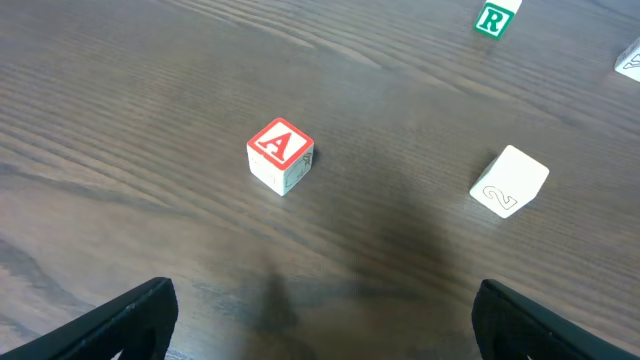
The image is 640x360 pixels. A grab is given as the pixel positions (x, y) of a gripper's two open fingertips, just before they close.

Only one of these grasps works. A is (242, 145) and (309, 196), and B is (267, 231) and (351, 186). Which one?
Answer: A

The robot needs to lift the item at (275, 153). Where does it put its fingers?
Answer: [[240, 188], [321, 148]]

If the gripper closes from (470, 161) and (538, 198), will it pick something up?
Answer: Yes

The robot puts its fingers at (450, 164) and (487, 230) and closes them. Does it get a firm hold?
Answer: No

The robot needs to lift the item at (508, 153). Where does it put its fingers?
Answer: [[466, 165], [533, 212]]

